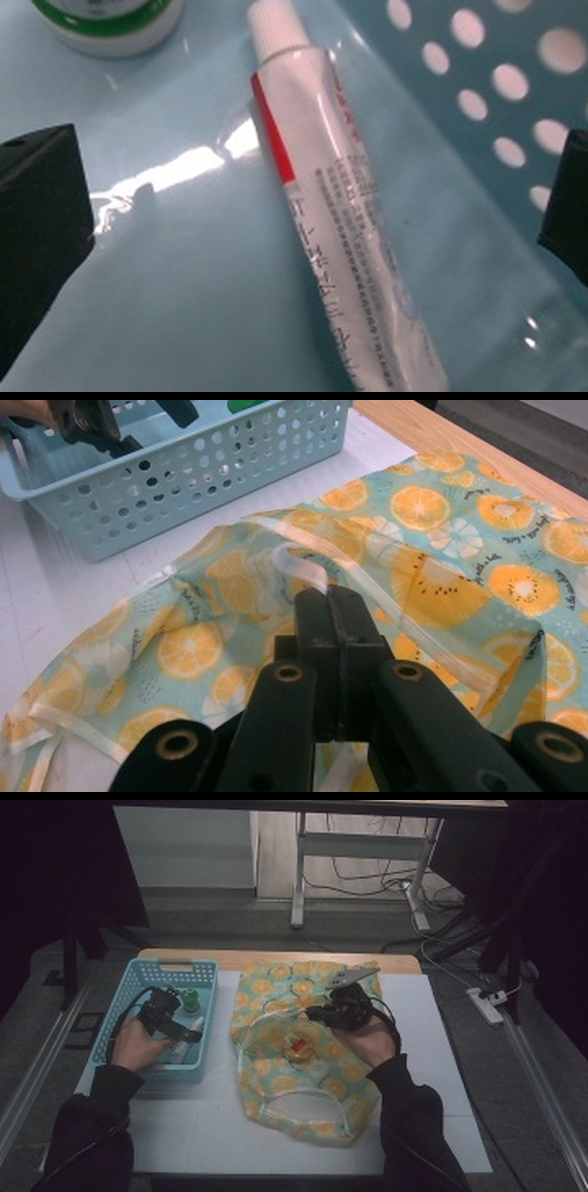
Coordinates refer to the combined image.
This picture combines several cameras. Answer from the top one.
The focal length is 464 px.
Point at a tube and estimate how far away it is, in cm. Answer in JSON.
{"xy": [346, 239], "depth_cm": 10.9}
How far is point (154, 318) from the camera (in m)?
0.122
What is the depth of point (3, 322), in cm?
6.4
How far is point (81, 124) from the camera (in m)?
0.126
